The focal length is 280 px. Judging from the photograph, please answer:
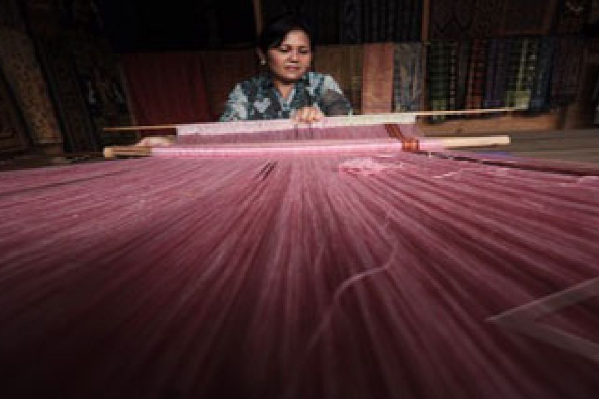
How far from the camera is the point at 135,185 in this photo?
47 cm

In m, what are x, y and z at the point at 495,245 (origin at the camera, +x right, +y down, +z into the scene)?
(0.16, 0.04, 0.22)

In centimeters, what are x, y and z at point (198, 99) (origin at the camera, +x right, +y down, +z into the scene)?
(-116, -115, 318)

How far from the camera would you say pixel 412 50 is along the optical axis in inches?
114

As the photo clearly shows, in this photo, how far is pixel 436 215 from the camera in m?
0.29

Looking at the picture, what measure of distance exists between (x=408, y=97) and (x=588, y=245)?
318cm

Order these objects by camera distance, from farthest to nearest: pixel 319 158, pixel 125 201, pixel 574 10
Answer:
1. pixel 574 10
2. pixel 319 158
3. pixel 125 201

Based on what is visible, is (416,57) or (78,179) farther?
(416,57)

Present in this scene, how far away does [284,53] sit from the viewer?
178 centimetres

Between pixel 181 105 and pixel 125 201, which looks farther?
pixel 181 105

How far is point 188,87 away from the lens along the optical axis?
315 centimetres

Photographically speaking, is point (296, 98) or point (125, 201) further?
point (296, 98)

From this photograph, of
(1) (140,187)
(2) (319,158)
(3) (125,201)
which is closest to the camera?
(3) (125,201)

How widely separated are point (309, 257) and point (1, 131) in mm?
2864

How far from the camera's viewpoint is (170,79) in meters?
3.14

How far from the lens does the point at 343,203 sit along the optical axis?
0.34m

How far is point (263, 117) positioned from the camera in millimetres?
1833

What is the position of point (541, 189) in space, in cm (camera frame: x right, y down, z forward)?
(31, -1, 36)

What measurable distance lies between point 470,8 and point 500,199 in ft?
11.7

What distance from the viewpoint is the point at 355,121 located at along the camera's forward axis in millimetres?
994

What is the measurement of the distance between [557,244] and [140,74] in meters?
3.82

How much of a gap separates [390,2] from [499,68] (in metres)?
1.37

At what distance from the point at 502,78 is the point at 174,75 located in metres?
3.61
